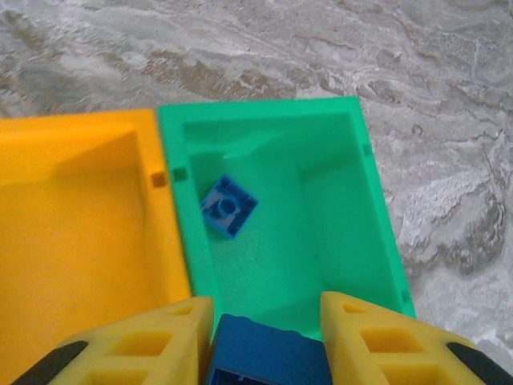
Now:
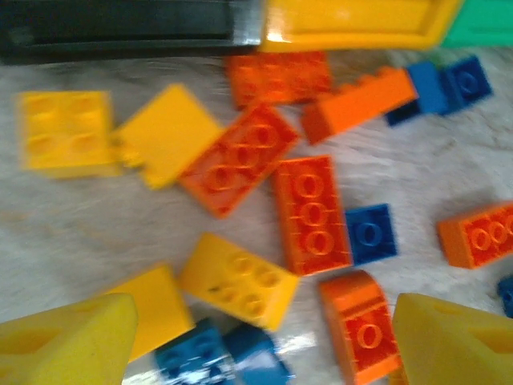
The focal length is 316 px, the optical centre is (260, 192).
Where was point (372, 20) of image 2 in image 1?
out of view
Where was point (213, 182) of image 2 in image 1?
out of view
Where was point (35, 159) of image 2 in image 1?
out of view
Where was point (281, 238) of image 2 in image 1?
out of view
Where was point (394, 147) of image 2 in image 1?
out of view
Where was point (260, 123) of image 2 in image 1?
out of view
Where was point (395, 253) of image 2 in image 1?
out of view
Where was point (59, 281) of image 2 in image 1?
out of view
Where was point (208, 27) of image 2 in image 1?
out of view
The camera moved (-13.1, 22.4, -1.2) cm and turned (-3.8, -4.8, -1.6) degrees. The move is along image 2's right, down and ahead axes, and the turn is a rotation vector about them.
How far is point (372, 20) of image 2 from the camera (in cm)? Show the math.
Match in image 1: out of view, so can't triangulate
Depth ≈ 17.5 cm
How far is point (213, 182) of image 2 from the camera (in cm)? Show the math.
Match in image 1: out of view, so can't triangulate
Depth ≈ 16.1 cm
